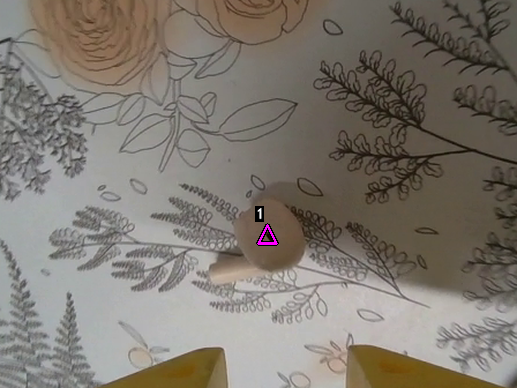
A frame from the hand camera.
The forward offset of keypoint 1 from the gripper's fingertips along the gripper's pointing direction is 0.9 inches.
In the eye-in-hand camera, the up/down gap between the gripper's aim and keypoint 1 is 0.7 inches up.
